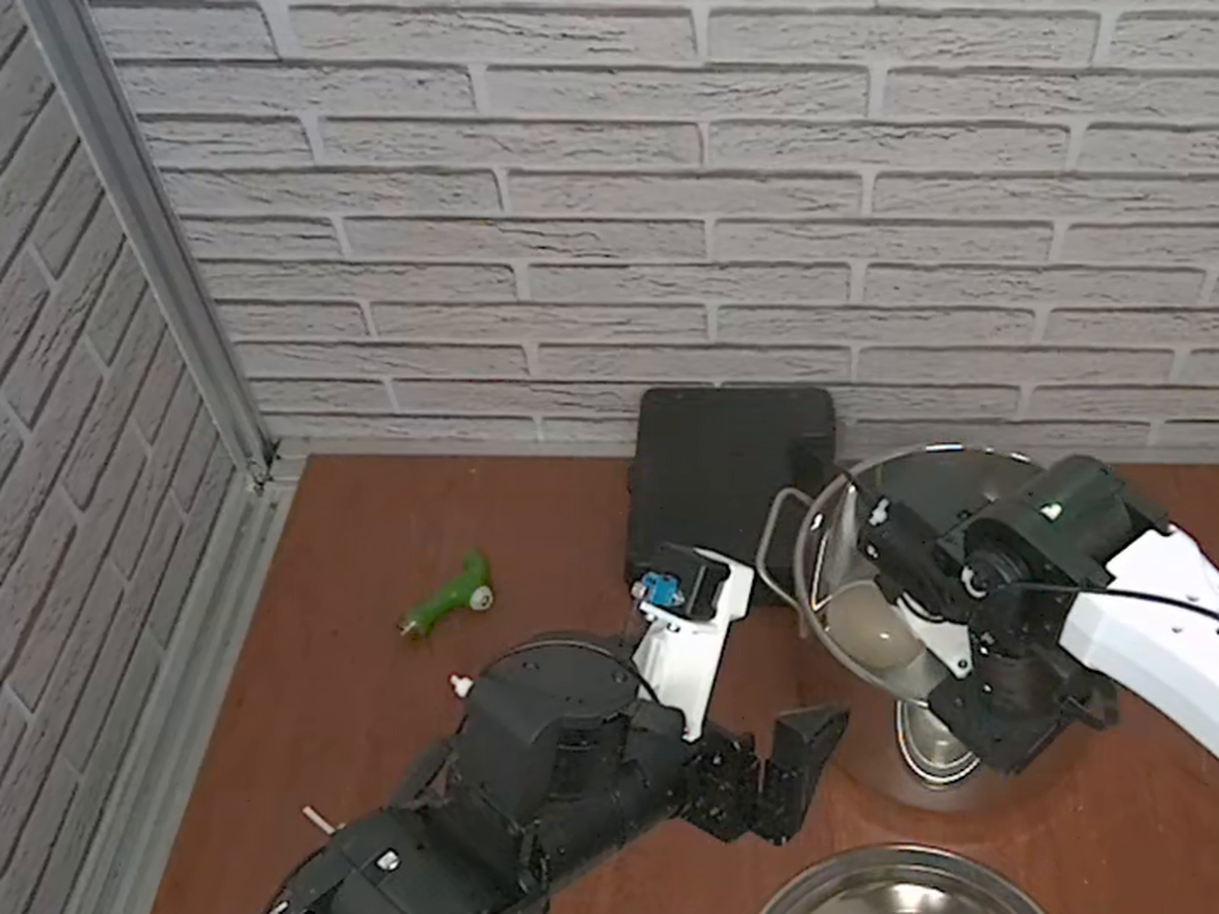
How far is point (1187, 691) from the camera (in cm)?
53.9
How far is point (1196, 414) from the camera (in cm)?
123.8
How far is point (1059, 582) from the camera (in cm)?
55.2
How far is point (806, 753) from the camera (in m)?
0.620
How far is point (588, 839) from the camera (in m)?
0.568
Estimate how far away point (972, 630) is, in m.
0.635
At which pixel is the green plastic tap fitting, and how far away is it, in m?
(469, 586), 1.107 m
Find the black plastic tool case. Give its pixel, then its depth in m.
(709, 467), 1.153 m
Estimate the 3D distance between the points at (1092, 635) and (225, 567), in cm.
93.2
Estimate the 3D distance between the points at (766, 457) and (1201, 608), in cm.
67.0
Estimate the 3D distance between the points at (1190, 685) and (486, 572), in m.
0.742
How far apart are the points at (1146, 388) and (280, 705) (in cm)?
85.3
